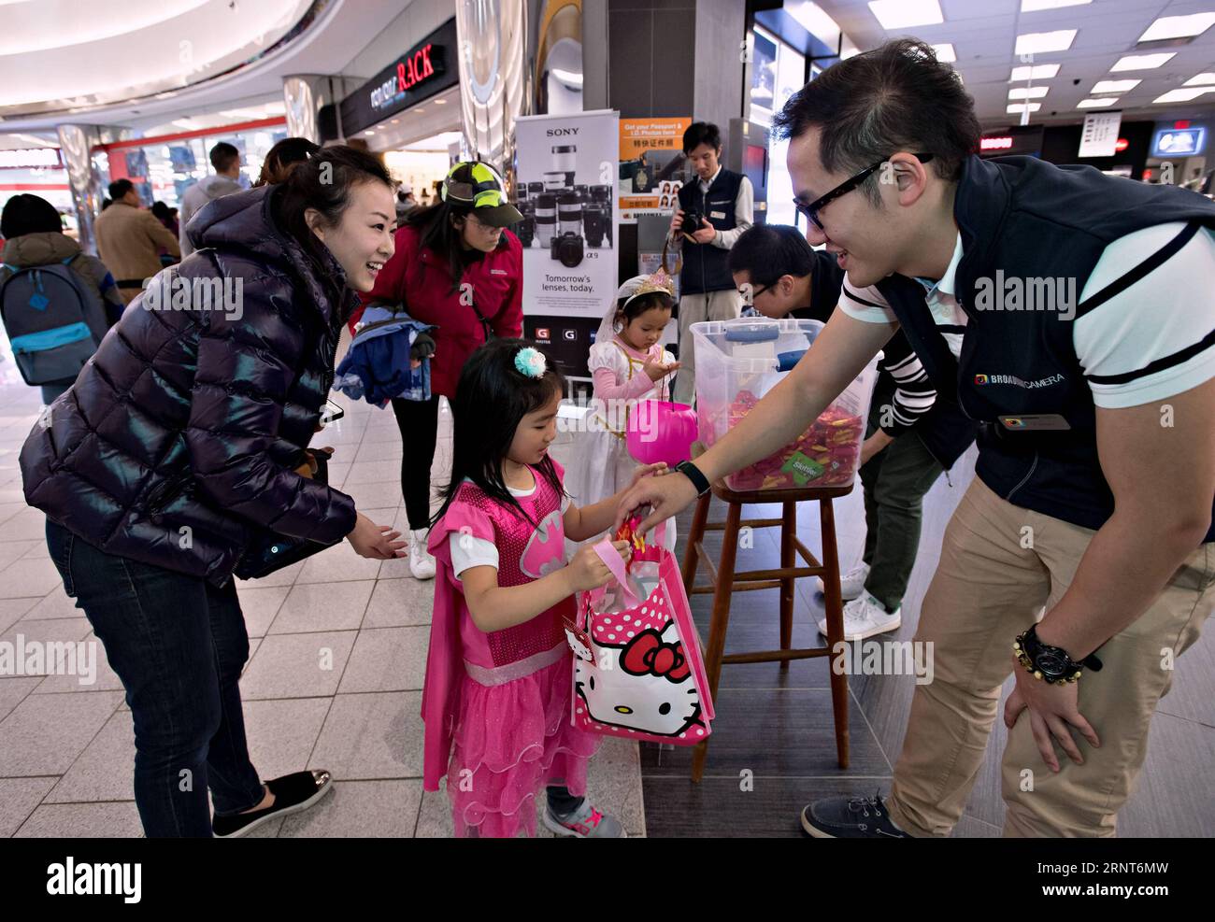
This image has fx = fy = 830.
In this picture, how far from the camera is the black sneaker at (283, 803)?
Close to 1315 mm.
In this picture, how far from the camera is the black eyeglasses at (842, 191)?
Close to 869 mm.
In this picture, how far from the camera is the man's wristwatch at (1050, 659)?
Close to 863 mm.
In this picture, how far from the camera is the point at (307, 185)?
Close to 964 mm.
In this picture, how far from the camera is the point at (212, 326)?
Close to 912 mm.
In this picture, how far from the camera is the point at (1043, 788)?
Close to 914 mm.
